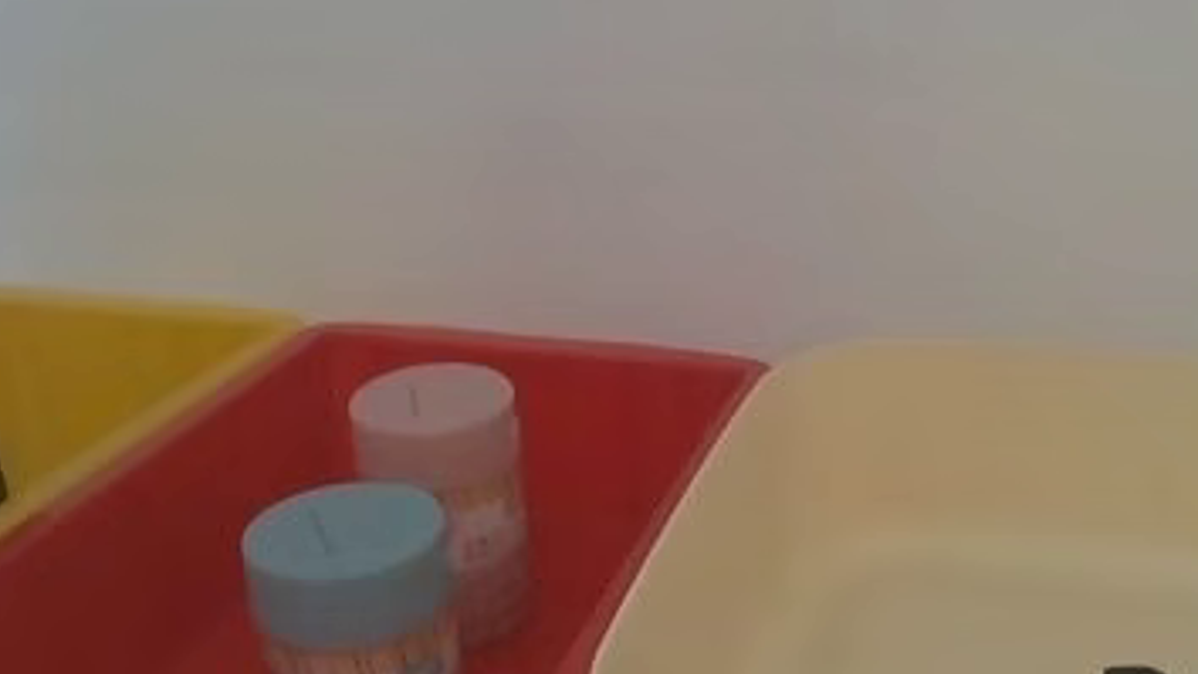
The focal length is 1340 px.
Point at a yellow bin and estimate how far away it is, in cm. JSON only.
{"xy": [76, 374], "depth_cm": 52.8}
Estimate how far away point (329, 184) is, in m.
0.562
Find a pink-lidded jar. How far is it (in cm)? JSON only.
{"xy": [431, 425], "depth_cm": 39.3}
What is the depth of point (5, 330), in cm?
52.8
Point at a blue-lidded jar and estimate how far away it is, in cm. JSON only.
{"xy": [346, 560], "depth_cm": 32.1}
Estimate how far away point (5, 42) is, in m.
0.570
